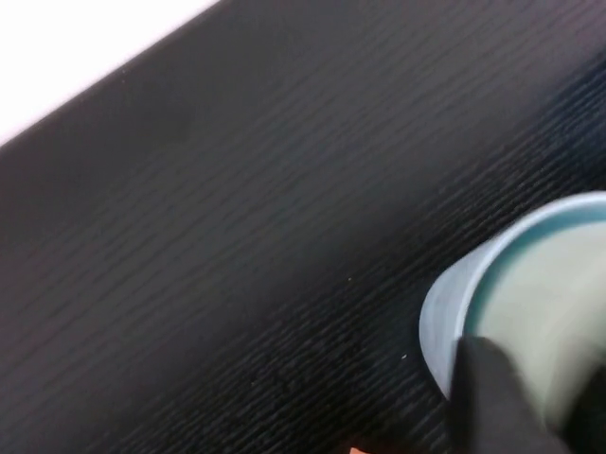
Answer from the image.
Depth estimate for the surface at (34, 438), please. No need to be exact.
23 cm.
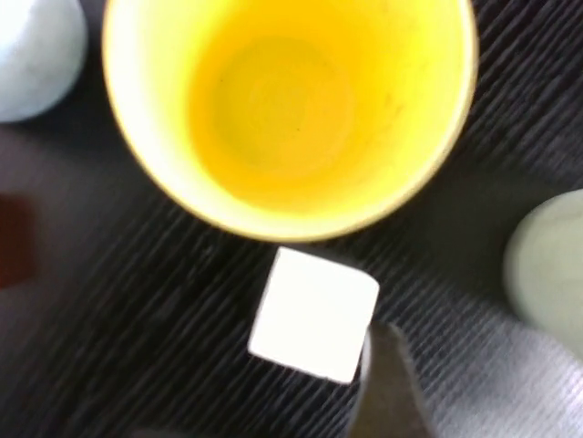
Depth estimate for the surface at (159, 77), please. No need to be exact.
13 cm.
